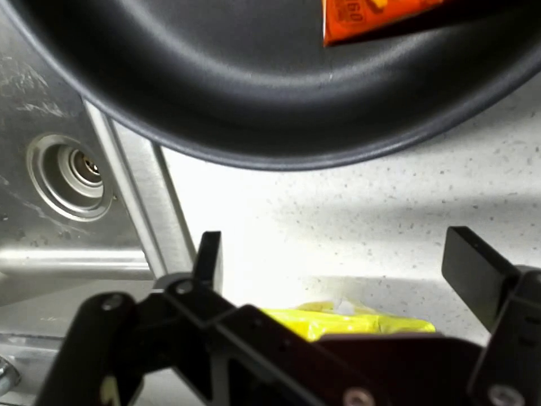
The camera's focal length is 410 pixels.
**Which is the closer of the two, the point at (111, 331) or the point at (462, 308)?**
The point at (111, 331).

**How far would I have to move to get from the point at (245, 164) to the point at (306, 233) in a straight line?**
9.4 centimeters.

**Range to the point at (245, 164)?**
20.1 centimeters.

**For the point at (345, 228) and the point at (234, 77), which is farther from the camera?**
The point at (345, 228).

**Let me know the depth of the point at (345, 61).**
21.8 centimeters.

